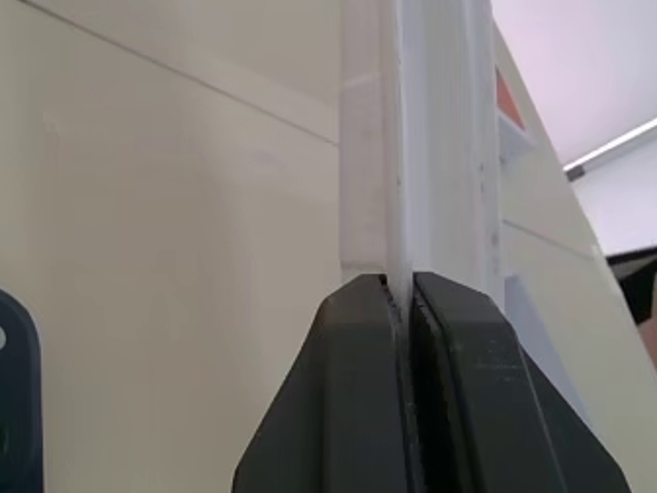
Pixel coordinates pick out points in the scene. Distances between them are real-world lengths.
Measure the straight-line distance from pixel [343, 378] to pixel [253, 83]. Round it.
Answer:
Approx. 10 inches
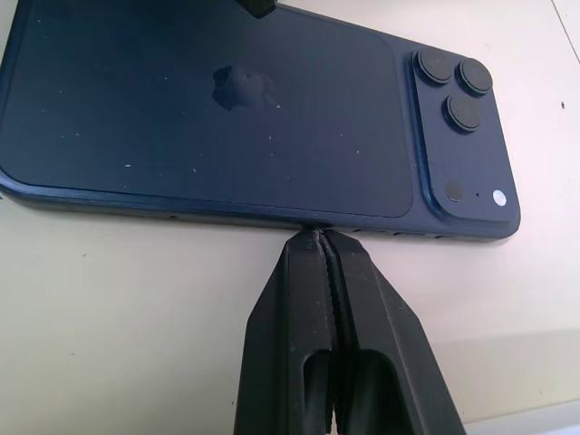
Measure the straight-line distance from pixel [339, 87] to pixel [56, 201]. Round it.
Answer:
Approx. 3 inches
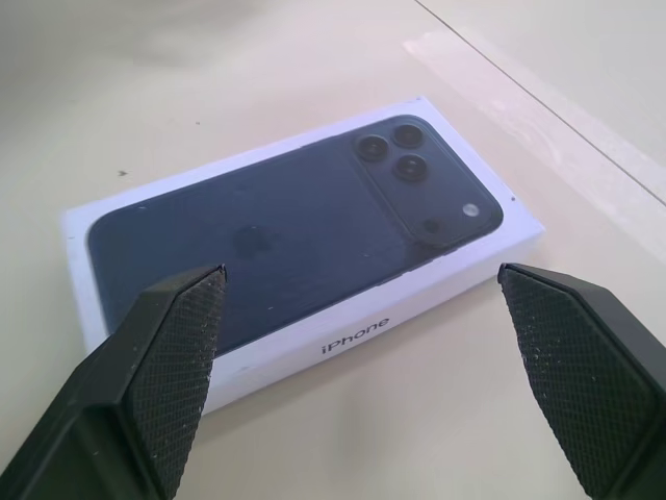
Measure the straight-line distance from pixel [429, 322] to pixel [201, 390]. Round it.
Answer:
Approx. 5 inches
